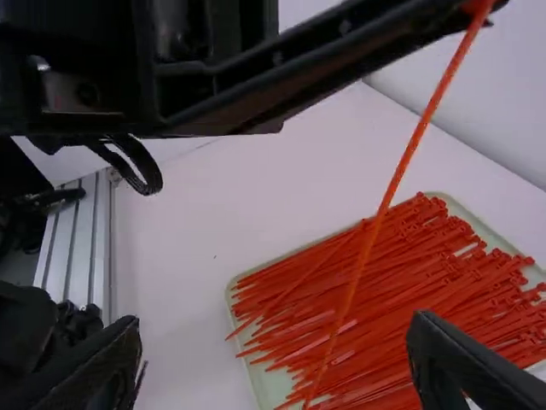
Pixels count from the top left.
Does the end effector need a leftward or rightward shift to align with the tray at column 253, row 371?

Left.

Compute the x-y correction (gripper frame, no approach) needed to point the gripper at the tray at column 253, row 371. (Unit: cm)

Go 2.6 cm left and 27.8 cm down.

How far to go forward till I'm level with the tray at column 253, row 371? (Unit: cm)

The tray at column 253, row 371: 20.4 cm.

